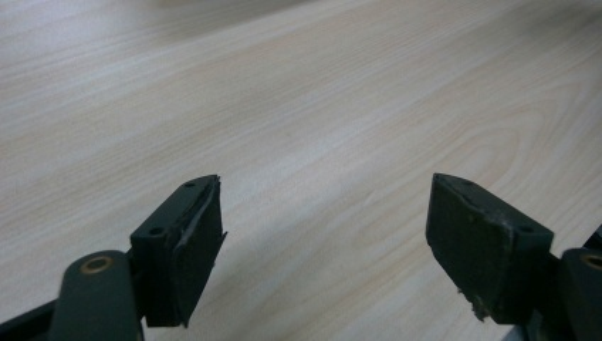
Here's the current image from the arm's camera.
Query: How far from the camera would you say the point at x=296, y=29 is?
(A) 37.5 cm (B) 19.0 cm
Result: B
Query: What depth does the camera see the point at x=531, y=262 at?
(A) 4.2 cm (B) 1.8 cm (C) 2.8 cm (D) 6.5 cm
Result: D
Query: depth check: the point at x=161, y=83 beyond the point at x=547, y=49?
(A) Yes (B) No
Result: B
